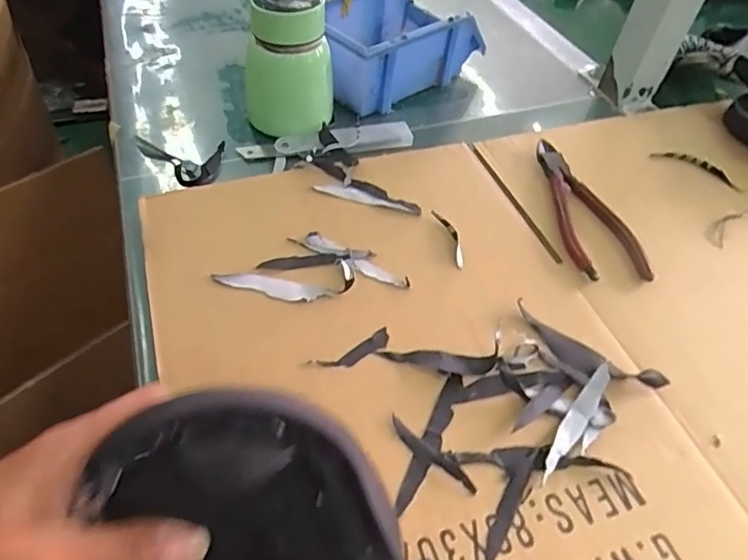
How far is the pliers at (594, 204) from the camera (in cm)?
44.8
